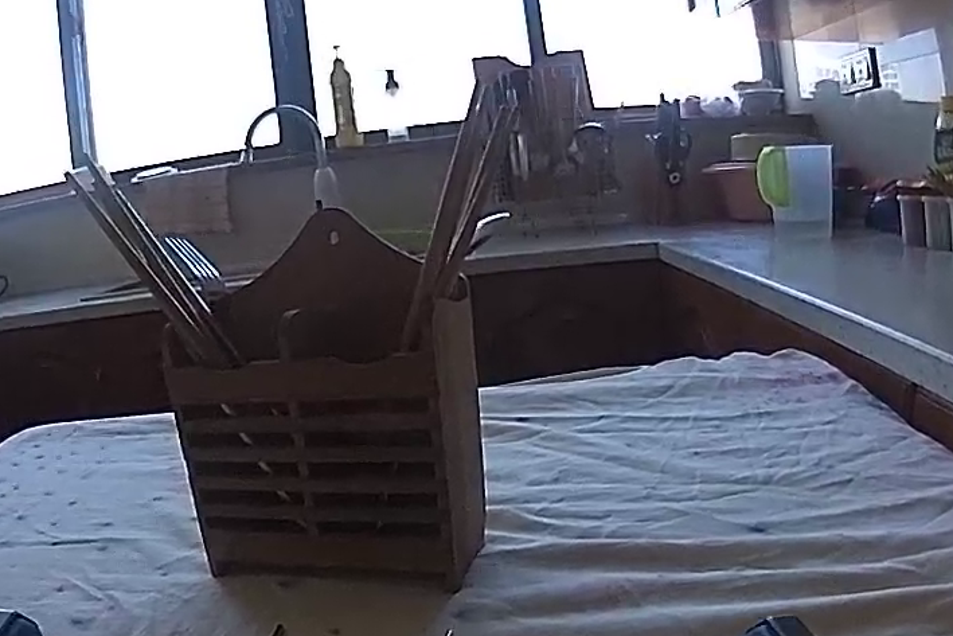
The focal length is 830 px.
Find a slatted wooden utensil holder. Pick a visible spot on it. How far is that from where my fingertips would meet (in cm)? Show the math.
Where the fingertips would meet: pixel (392, 606), depth ≈ 12.9 cm
Slatted wooden utensil holder: pixel (335, 452), depth ≈ 39.7 cm
Forward = object depth − fingertip depth = 39.7 − 12.9 = 26.8 cm
Right of the fingertips ≈ -2.5 cm
Down from the fingertips ≈ -0.1 cm
Total distance = √(forward² + right² + down²) = √(26.8² + (-2.5)² + (-0.1)²) = 26.9 cm
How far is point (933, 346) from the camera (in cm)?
49.7
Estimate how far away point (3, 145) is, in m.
2.292
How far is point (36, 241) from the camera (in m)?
2.167
